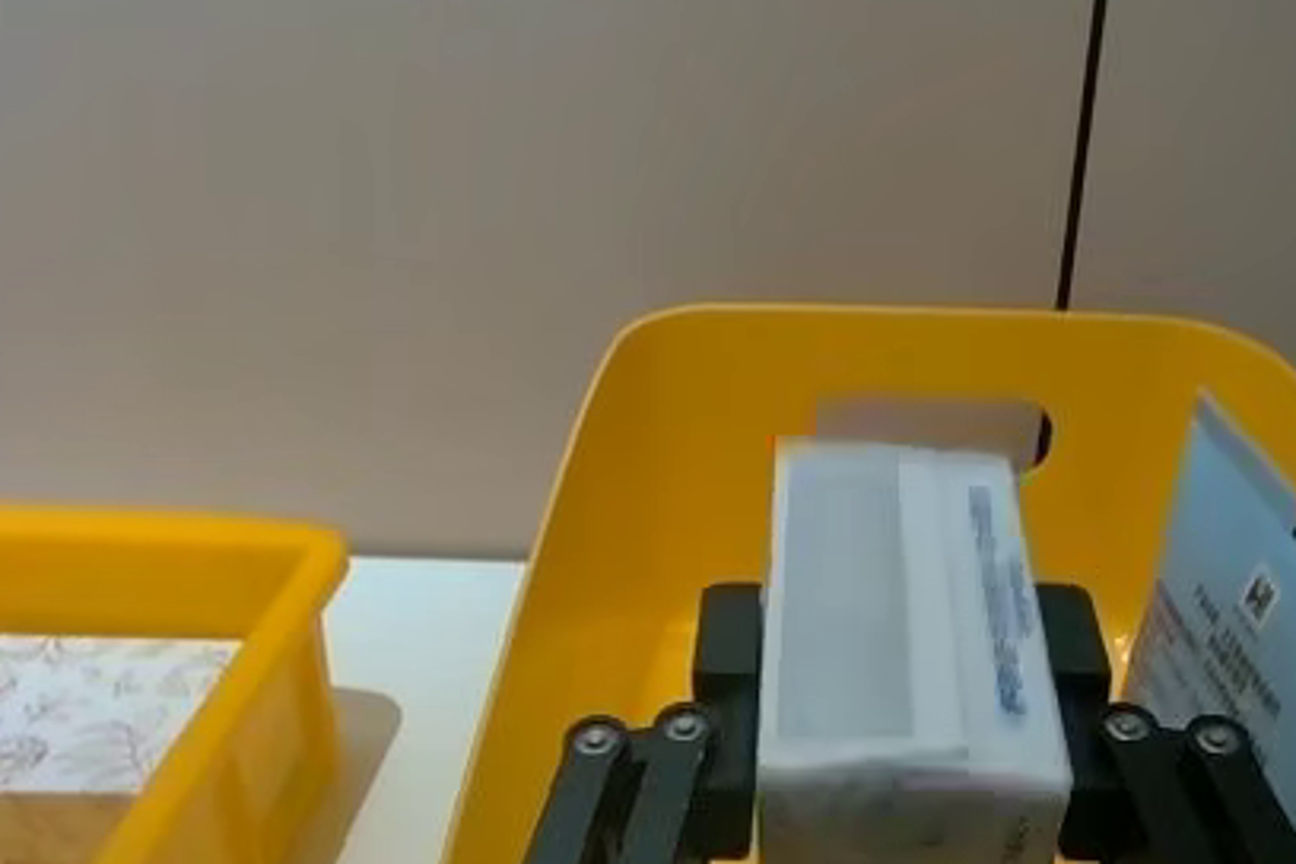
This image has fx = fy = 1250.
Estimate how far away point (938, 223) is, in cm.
41.2
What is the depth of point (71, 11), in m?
0.377
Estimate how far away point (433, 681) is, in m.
0.406
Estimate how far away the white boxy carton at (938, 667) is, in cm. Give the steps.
True size ≈ 3.5 cm
Opposite edges: (763, 667), (1049, 667)
Apparent size = 1049 - 763 = 286 px
Distance = focal length · true size / apparent size = 1250 · 3.5 / 286 = 15.3 cm
